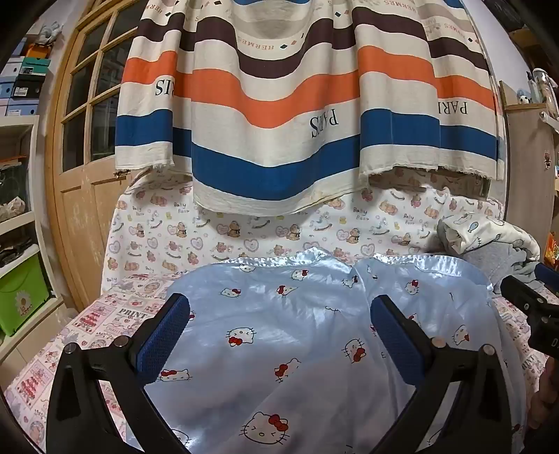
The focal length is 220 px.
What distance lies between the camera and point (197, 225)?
441mm

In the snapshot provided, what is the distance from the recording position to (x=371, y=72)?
0.27 meters

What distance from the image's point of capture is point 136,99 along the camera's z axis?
293 mm

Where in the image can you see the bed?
(87, 321)

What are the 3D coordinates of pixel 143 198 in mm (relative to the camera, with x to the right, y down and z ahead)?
(-318, -80, 429)

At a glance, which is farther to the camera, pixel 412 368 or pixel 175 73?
pixel 175 73

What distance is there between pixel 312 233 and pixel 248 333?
27.4cm

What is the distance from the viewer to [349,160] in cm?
40.0

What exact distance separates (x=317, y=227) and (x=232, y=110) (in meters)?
0.28

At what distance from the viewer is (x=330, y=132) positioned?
0.38 m

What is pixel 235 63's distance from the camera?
0.906ft

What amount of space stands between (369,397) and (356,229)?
0.36 m

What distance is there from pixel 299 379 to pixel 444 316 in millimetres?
194

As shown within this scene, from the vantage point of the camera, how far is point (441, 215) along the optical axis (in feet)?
1.36

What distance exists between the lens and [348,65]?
1.051 ft

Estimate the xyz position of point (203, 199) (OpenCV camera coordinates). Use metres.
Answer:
(-0.133, -0.059, 0.365)

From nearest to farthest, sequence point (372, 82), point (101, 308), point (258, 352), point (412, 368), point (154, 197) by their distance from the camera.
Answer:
point (412, 368) → point (258, 352) → point (101, 308) → point (372, 82) → point (154, 197)

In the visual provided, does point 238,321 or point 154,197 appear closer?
point 238,321
